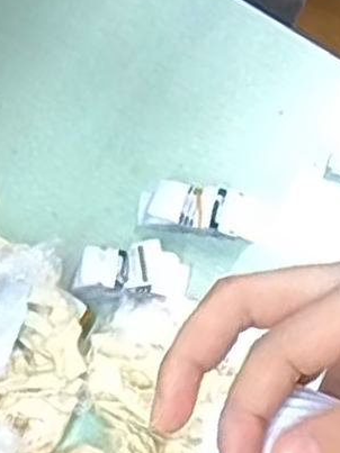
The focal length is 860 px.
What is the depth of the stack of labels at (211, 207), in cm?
73.2
